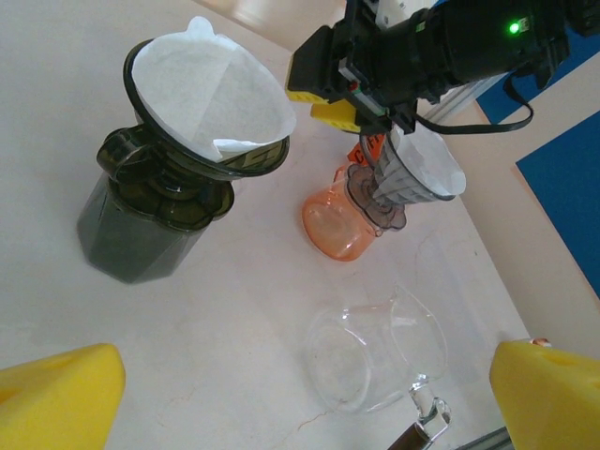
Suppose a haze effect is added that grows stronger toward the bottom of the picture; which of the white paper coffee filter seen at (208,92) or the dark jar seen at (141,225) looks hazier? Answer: the dark jar
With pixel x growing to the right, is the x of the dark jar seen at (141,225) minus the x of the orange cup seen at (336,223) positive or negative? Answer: negative
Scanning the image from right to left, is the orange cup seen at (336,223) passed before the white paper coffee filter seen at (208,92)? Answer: yes
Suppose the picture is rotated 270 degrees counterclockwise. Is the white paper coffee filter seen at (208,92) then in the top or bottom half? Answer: top
